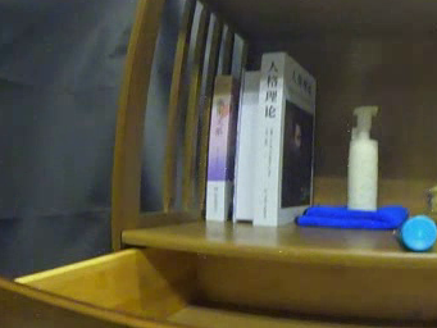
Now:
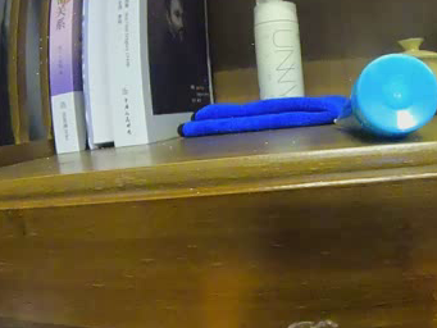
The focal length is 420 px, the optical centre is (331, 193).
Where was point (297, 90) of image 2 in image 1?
[372, 204]
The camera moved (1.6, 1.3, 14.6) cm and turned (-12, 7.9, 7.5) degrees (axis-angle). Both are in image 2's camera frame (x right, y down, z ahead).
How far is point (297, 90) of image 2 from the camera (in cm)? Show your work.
Match in image 1: (372, 204)
Lens distortion: too large to triangulate
Depth by eye ≈ 43.9 cm
